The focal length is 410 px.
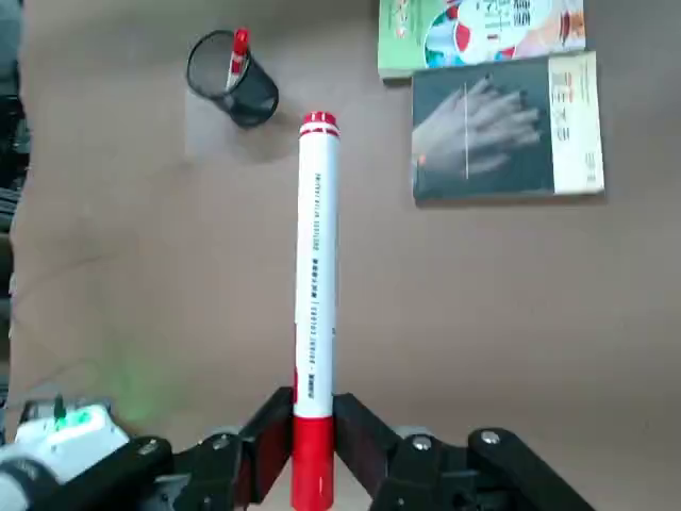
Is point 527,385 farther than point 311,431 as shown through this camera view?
Yes

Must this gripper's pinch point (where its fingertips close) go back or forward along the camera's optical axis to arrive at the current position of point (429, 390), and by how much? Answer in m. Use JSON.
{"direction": "forward", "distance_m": 0.337}

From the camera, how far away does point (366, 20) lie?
56.1cm

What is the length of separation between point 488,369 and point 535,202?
203 millimetres

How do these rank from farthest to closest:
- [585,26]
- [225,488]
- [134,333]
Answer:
1. [134,333]
2. [585,26]
3. [225,488]

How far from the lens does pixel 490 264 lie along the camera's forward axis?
0.489m

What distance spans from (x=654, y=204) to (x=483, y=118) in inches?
8.29

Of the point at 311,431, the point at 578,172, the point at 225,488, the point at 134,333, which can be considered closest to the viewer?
the point at 225,488

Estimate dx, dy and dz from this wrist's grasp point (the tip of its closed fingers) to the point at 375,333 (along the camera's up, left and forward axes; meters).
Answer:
(-0.041, -0.050, 0.360)

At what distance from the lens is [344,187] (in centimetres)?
54.5

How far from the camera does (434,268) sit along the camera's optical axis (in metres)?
0.505

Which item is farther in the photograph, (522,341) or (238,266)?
(238,266)

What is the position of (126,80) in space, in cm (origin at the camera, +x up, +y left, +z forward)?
(28.4, 34.7, 65.6)

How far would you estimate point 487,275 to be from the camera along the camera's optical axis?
0.488 m

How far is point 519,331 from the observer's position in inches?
18.63

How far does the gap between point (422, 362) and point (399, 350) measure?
0.031m

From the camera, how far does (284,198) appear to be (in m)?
0.566

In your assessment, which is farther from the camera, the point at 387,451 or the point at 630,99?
the point at 630,99

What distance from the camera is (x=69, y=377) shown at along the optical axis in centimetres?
62.8

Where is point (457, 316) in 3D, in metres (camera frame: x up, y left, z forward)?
(-0.071, -0.138, 0.493)

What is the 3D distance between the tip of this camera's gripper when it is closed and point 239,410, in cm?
44.3

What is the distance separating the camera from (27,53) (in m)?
0.716

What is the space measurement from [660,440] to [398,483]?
49.0cm

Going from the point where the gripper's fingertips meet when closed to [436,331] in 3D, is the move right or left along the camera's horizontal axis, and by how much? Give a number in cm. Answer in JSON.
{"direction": "right", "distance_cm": 12.3}

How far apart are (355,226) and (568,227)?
0.251m

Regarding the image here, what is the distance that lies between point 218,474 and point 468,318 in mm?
434

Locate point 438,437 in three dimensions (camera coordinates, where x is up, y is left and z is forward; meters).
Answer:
(-0.212, -0.115, 0.484)
